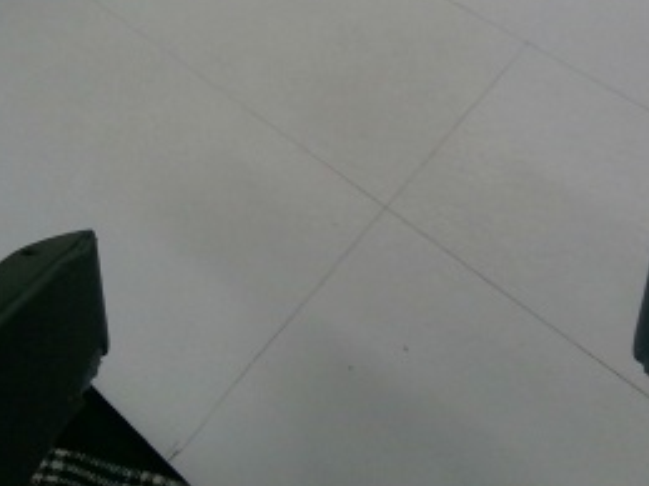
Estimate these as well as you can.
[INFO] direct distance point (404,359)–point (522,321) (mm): 40
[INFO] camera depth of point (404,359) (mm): 176
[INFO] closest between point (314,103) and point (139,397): point (139,397)
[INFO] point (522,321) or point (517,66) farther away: point (517,66)
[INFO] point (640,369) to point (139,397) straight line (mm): 159
